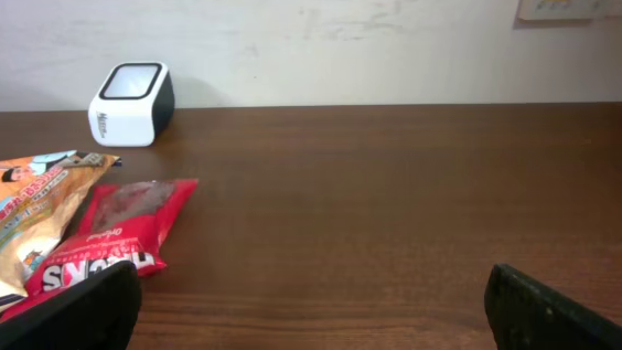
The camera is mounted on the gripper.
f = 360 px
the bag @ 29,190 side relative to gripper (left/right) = Left
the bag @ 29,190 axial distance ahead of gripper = 19.1 centimetres
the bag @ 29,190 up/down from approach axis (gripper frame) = Down by 8.8 centimetres
